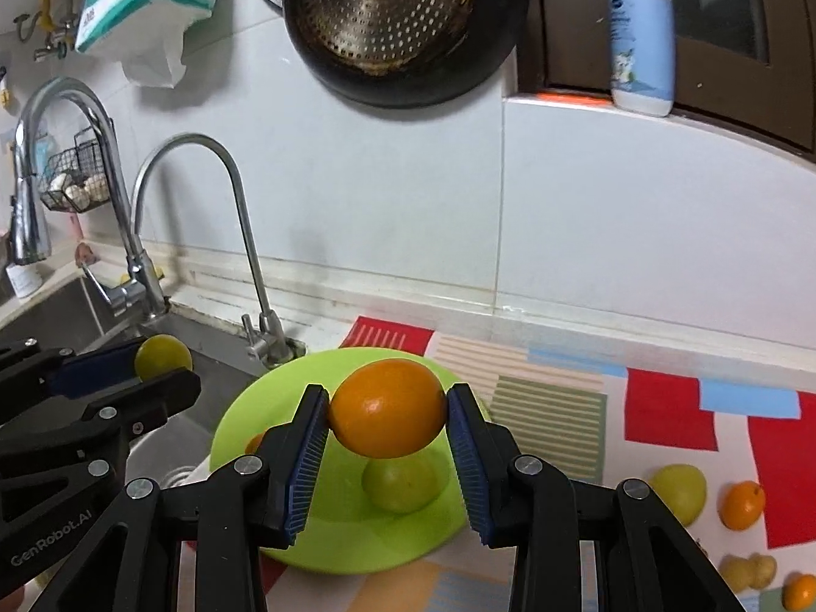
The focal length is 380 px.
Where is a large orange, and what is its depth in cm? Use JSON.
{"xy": [386, 411], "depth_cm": 10.7}
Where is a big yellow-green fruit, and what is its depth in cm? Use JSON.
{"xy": [163, 353], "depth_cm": 14.7}
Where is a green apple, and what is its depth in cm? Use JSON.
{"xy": [403, 485], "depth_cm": 20.8}
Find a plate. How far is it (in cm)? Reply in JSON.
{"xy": [349, 537], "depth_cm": 20.5}
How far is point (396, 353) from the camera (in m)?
0.360
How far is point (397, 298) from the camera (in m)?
0.408
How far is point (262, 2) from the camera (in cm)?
30.7
